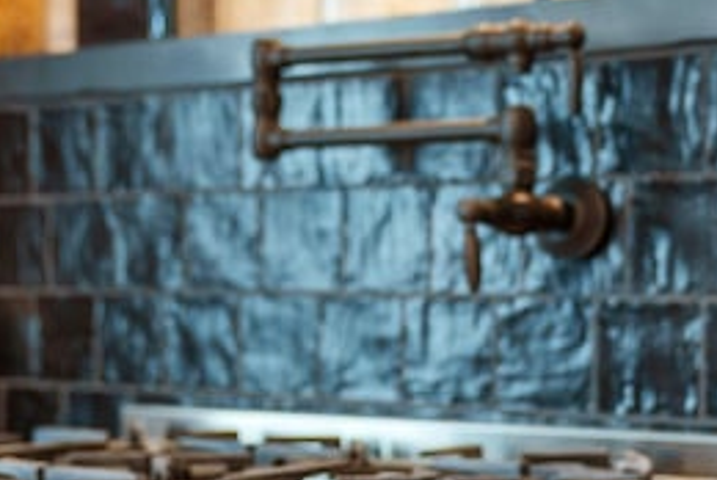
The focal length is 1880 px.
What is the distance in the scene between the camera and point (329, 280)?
2.10 meters

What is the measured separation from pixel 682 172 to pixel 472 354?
299mm

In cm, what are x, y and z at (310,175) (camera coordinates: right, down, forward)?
(-5, -7, 212)

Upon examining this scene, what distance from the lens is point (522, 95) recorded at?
1953 mm

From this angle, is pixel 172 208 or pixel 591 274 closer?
pixel 591 274

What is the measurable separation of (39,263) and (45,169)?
119 millimetres

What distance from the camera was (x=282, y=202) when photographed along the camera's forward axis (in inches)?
84.3

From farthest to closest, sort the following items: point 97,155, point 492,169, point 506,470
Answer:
point 97,155
point 492,169
point 506,470

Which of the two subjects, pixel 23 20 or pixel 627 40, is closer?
pixel 627 40

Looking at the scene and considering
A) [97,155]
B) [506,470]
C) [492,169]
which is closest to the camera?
[506,470]

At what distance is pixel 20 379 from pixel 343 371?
536 mm

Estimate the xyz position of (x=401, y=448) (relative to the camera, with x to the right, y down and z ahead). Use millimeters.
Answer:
(45, 217, 1966)

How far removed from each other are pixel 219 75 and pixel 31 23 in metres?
0.41

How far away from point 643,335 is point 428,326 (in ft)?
0.84

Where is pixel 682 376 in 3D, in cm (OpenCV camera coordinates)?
(31, 13, 183)

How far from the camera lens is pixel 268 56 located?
2035 millimetres

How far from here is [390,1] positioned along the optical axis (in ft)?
6.97

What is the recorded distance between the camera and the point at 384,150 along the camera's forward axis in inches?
80.9

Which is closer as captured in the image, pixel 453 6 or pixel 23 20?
pixel 453 6

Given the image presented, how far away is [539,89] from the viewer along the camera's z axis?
1943 millimetres

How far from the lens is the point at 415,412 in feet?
6.61

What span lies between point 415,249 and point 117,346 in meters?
0.47

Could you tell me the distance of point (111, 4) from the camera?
7.66ft
